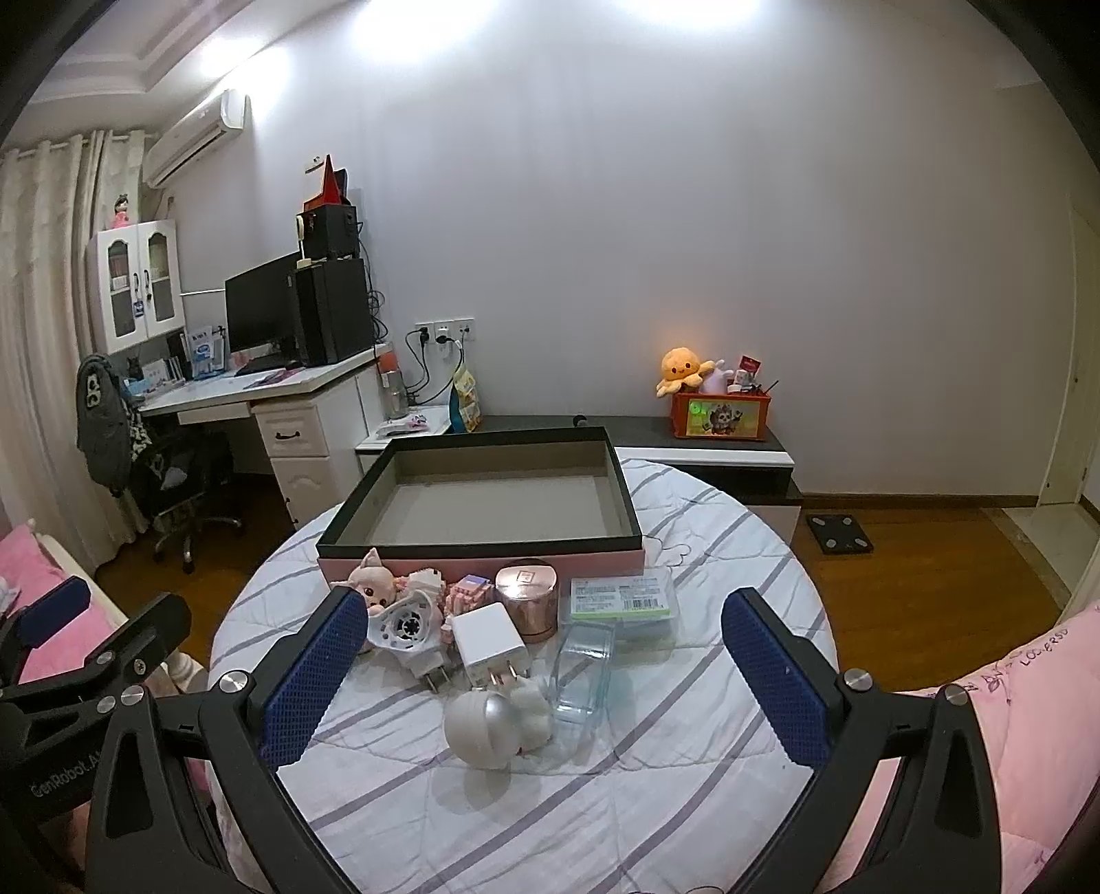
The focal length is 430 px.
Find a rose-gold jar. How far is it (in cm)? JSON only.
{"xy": [524, 588], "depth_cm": 29.7}
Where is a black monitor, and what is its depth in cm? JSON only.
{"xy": [261, 293], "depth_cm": 140.3}
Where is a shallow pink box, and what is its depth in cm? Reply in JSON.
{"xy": [456, 504], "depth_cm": 48.3}
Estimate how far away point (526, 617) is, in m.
0.30
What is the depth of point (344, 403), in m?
1.33
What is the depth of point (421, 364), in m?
1.61
